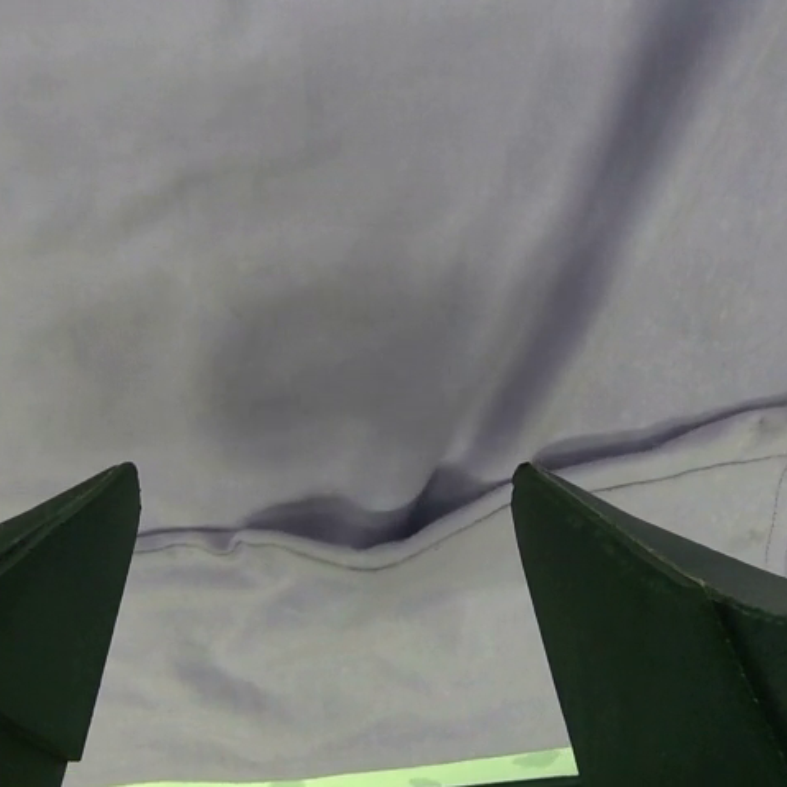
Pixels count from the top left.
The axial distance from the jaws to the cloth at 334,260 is 0.05 m.
